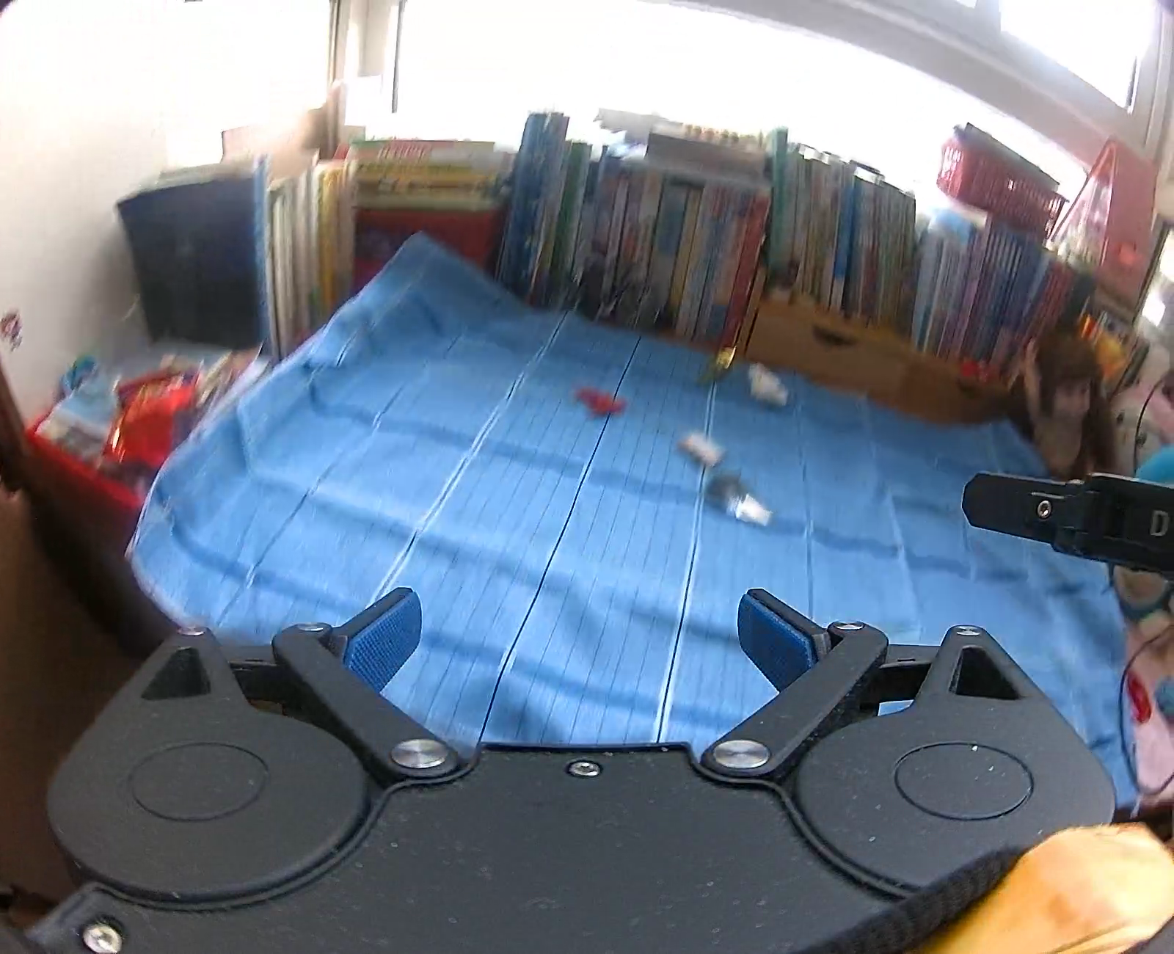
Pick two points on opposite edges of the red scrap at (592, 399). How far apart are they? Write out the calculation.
Actual size: about 5.4 cm
Edges: (576, 391), (619, 413)
Apparent size = sqrt((619 - 576)^2 + (413 - 391)^2) = 48 px
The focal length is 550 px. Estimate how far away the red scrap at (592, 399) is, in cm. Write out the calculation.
Distance from the camera = focal length * actual size / apparent size = 550 * 5.4 / 48 = 61.9 cm
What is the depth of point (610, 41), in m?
0.736
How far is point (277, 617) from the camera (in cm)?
34.4
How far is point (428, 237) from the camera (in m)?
0.699
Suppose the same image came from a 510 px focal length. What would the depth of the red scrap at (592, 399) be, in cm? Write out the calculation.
Distance from the camera = focal length * actual size / apparent size = 510 * 5.4 / 48 = 57.4 cm
